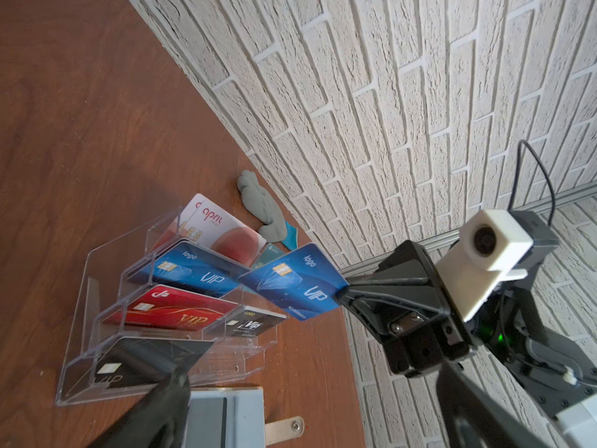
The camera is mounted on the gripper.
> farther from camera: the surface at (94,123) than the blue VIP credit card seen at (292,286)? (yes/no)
Yes
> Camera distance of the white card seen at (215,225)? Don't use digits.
Two hundred thirteen millimetres
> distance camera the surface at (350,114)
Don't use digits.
Five hundred forty-one millimetres
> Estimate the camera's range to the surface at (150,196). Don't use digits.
Two hundred ninety-eight millimetres
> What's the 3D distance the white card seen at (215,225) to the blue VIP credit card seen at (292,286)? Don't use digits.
Eighty-six millimetres
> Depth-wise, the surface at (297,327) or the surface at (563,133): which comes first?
The surface at (297,327)
